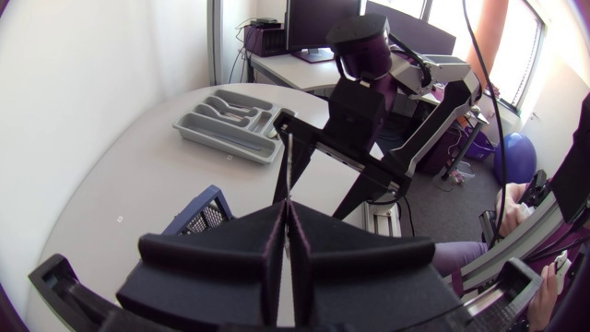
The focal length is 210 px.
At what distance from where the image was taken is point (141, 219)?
41.9 cm

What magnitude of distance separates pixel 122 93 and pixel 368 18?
0.853m

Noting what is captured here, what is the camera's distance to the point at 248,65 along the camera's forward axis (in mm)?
1432

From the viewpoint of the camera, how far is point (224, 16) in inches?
48.61

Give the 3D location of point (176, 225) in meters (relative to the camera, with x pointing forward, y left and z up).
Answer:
(0.219, 0.134, -0.092)

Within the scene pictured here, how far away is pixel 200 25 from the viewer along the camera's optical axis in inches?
39.43

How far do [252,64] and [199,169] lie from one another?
1089 millimetres

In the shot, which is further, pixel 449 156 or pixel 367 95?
pixel 449 156

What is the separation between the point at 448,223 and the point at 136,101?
7.165 ft

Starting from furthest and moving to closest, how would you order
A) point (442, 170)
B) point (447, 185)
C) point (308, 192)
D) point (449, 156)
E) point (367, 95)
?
1. point (442, 170)
2. point (447, 185)
3. point (449, 156)
4. point (308, 192)
5. point (367, 95)

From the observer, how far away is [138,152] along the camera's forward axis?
0.583 m

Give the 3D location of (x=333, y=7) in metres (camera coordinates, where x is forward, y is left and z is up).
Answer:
(1.141, -0.315, 0.954)

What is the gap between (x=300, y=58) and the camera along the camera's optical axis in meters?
1.351

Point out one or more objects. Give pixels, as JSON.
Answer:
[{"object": "organizer", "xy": [230, 124]}]

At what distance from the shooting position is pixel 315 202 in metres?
0.521

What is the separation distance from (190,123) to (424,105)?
2001 mm

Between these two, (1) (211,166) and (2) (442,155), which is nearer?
(1) (211,166)

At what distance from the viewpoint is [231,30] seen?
1415 millimetres
